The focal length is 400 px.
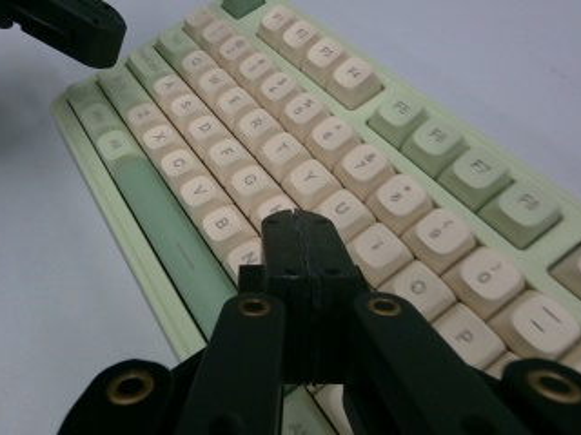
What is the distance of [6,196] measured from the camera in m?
0.202

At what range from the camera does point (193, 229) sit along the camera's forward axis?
153 mm

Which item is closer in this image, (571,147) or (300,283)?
(300,283)

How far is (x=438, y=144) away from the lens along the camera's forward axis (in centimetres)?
15.0

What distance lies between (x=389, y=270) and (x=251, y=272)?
65 millimetres

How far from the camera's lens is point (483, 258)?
12.9 cm

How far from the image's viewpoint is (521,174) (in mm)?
142

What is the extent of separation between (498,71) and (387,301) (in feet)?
0.656

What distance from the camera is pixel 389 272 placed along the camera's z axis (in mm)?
133

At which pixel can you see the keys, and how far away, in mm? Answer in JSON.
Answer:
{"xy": [311, 109], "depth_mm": 168}

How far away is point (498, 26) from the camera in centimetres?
23.9

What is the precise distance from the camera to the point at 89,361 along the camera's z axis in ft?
0.504

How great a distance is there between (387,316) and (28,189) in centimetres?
21.3

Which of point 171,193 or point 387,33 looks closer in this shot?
point 171,193

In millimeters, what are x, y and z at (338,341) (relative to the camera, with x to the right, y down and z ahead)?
(9, 23, 75)

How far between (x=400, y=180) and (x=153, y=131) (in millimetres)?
110

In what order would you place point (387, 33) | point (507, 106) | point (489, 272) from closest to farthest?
point (489, 272) → point (507, 106) → point (387, 33)

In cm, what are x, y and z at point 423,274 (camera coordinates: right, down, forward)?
(4.3, 1.9, 13.1)
